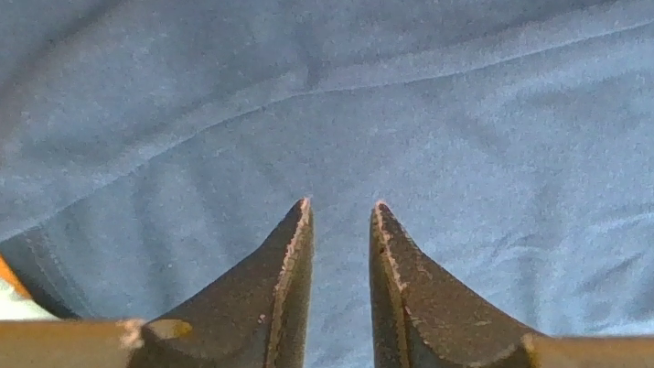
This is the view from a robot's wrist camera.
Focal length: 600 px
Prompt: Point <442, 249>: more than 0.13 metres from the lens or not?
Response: yes

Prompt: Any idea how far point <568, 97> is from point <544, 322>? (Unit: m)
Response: 0.139 metres

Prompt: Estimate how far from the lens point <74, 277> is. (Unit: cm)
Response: 23.6 centimetres

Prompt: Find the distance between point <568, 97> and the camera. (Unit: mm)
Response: 224 millimetres

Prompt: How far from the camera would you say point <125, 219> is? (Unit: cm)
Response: 22.4 centimetres

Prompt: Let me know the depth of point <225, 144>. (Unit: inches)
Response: 8.3 inches

